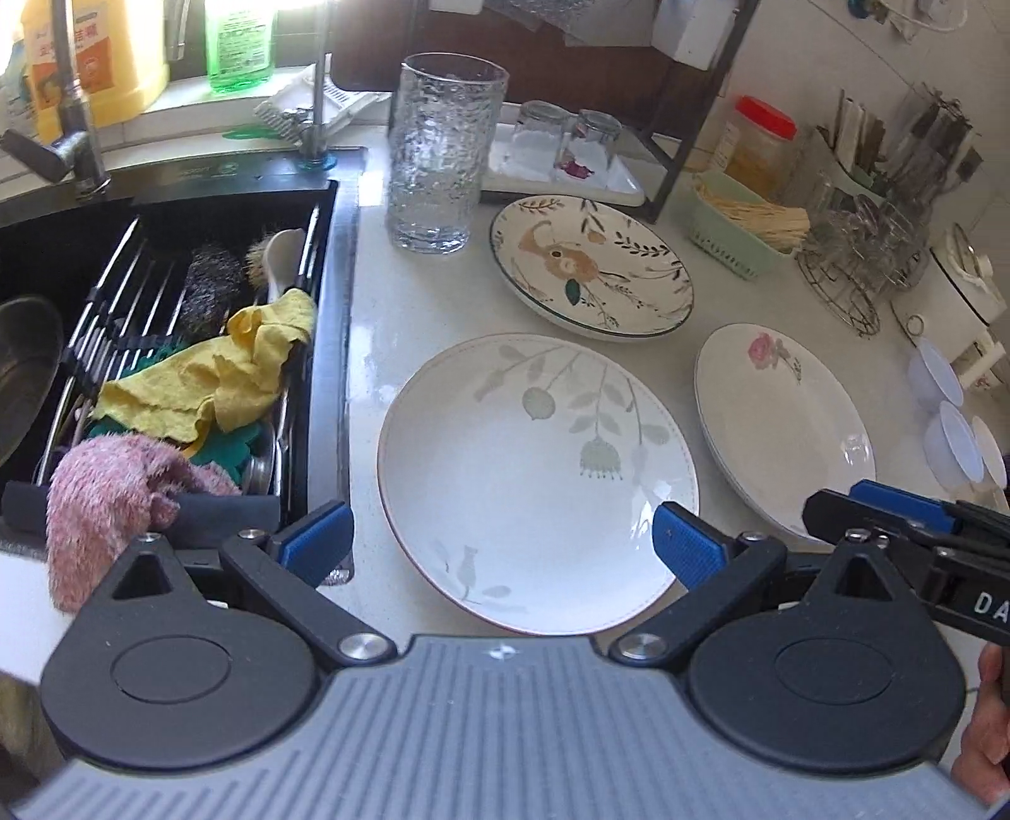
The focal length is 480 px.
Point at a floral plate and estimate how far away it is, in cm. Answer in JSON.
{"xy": [591, 269], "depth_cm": 40.5}
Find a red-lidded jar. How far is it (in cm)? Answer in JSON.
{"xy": [755, 146], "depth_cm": 49.8}
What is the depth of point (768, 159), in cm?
50.9
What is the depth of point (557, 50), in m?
0.388
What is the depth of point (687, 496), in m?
0.263
